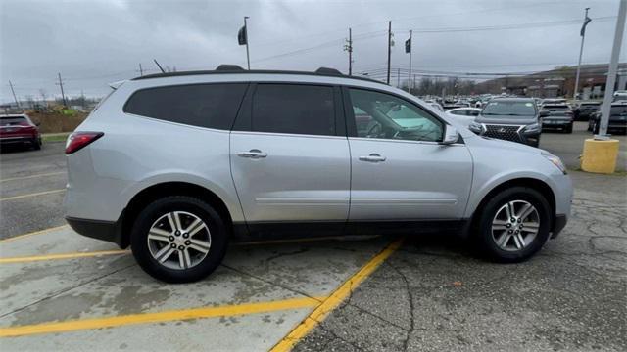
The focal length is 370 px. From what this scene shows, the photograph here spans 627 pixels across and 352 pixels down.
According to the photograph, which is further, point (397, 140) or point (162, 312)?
point (397, 140)

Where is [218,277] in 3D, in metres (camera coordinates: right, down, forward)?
(-0.87, 0.94, 3.41)

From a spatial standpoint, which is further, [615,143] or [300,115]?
[615,143]

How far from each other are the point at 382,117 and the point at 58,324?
3.12m

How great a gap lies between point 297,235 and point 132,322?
1463mm

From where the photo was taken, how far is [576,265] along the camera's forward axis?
362cm

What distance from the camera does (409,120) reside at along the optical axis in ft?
11.4

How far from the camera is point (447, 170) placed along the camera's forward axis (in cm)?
338

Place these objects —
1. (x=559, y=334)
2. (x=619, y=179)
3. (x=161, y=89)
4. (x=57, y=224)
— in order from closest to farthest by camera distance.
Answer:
(x=559, y=334) < (x=161, y=89) < (x=57, y=224) < (x=619, y=179)

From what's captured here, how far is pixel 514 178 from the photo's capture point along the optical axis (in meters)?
3.49

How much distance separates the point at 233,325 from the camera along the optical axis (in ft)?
8.78

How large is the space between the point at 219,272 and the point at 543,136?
1838cm

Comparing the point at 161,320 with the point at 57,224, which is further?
the point at 57,224

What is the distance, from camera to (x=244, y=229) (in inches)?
129

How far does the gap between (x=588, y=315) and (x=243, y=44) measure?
20.3 meters

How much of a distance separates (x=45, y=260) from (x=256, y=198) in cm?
244

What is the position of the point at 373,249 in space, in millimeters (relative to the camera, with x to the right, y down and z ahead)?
(654, 803, 4008)

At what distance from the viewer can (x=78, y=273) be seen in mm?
3492

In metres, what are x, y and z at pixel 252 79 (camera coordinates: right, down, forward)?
(-0.55, -0.87, 3.33)

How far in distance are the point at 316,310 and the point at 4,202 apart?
6347mm

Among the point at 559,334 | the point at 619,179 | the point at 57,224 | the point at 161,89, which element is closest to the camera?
the point at 559,334

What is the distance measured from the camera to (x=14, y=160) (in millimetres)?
12148

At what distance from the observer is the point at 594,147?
816 centimetres
